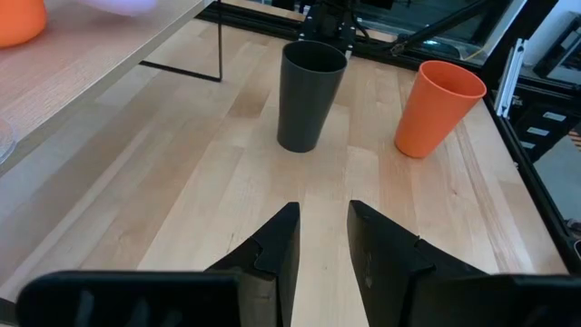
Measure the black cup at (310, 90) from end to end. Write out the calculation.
Real size ≈ 14.1 cm
Endpoints: (306, 151), (315, 42)
Size in pixels = √((315 − 306)² + (151 − 42)²) = 109 px
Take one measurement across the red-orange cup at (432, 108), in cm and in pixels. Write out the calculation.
Real size ≈ 7.3 cm
Endpoints: (412, 89), (453, 127)
Size in pixels = √((453 − 412)² + (127 − 89)²) = 56 px
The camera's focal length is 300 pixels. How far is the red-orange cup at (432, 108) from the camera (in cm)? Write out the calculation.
Distance = focal length × real size ÷ size in pixels = 300 × 7.3 ÷ 56 = 39.1 cm
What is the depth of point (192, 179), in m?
0.355
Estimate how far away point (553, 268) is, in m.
0.352
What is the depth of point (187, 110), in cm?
43.9
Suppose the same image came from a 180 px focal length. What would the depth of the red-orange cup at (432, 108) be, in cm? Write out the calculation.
Distance = focal length × real size ÷ size in pixels = 180 × 7.3 ÷ 56 = 23.5 cm
